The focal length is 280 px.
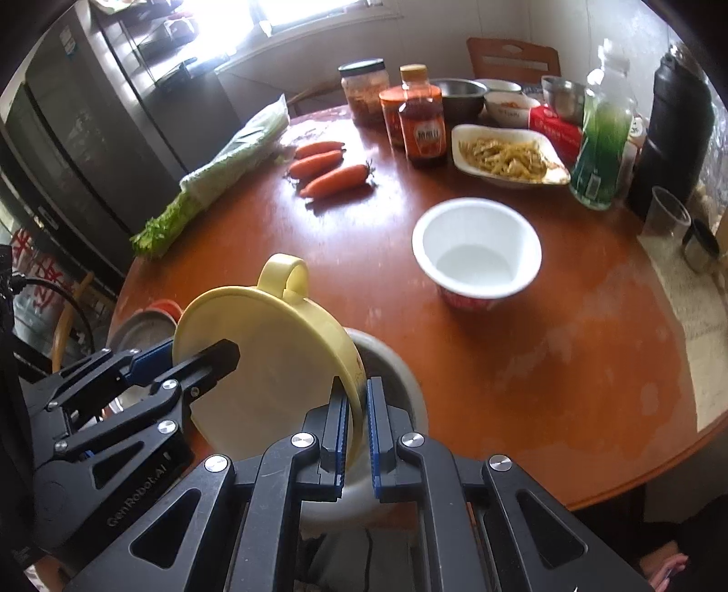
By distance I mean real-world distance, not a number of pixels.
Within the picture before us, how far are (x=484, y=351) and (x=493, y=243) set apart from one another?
4.29 inches

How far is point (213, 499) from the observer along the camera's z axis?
0.051 meters

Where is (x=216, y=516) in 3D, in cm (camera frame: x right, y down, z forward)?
(-3.4, 4.9, 4.8)

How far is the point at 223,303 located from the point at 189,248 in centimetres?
38.0

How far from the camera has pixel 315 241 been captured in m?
0.332

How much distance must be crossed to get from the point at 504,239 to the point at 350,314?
165 mm

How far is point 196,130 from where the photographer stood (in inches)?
33.20

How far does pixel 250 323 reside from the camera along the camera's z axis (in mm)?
138

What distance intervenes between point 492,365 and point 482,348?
0.058ft

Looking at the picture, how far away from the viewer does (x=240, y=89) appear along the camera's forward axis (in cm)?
98.4

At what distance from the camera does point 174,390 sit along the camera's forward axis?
9.6cm

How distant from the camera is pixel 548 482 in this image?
0.148 m

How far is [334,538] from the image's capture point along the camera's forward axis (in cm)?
33.3

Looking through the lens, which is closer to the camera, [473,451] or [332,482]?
[332,482]

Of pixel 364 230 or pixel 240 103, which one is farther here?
pixel 240 103

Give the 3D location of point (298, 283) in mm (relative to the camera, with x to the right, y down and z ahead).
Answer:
(-26, -12, 120)

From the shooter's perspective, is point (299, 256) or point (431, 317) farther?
point (299, 256)

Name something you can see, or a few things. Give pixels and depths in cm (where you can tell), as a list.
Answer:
- grey bowl (391, 378)
- ring handle (296, 282)
- metal plate (137, 333): 27.9 cm
